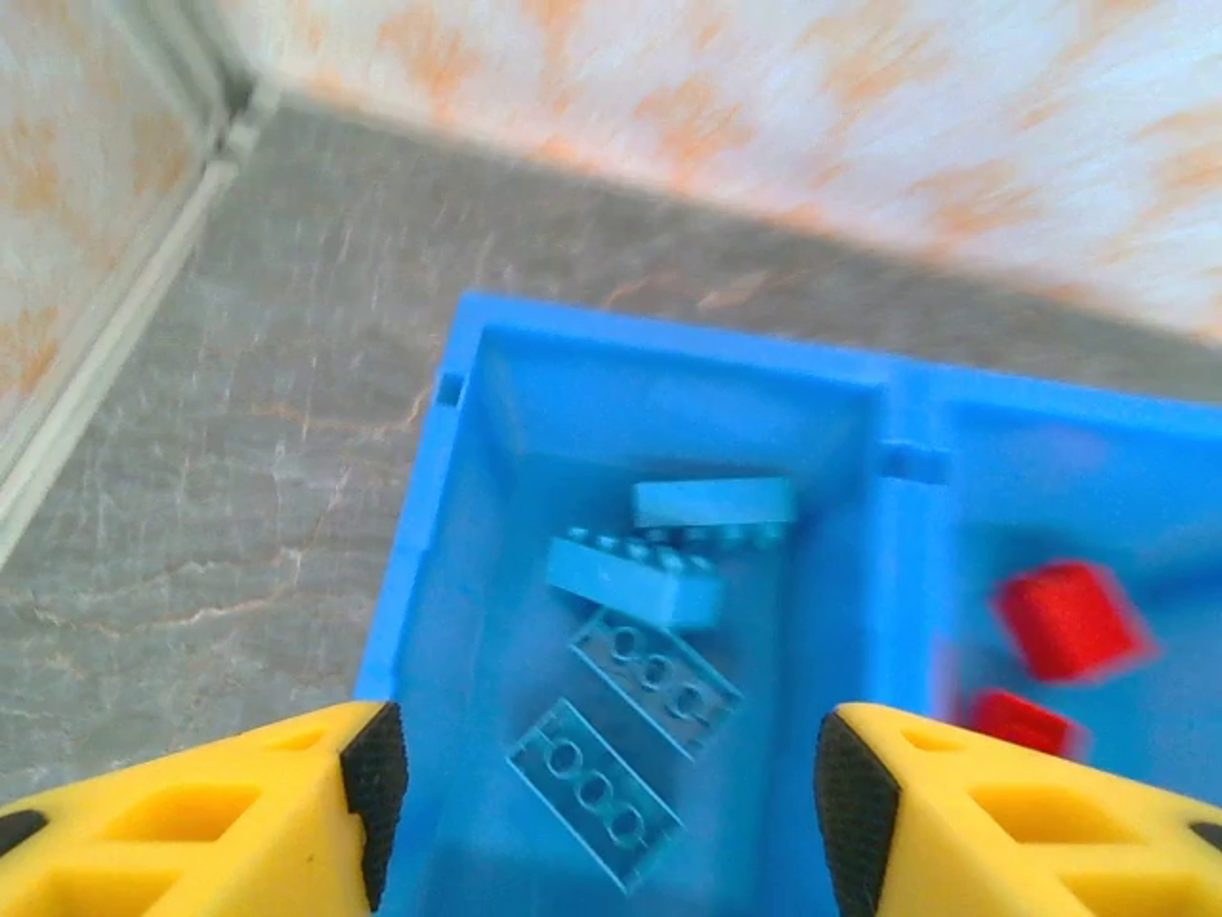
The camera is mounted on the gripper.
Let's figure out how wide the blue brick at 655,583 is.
2.9cm

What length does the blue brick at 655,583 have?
7.2cm

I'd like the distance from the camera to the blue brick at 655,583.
28.8cm

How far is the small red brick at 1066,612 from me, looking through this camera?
29.3cm

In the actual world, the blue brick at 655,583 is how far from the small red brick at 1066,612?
16.3cm

